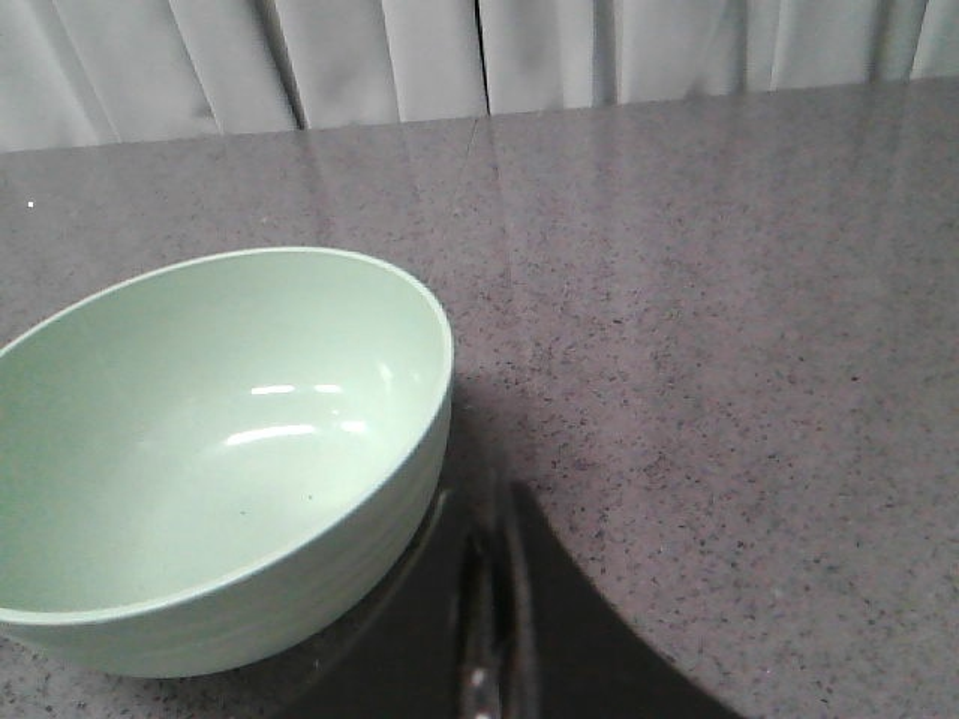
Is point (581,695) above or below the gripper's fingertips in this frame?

Point (581,695) appears below the gripper's fingertips in the frame.

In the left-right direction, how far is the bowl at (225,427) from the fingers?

Taken left-right from the claw, the bowl at (225,427) is located 5.1 inches left.

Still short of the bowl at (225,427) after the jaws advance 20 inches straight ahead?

no

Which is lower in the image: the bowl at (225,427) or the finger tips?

The finger tips are lower in the image.

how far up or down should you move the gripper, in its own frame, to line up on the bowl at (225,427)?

The gripper's vertical error to the bowl at (225,427), expressed in its own frame, is 3.9 inches down.

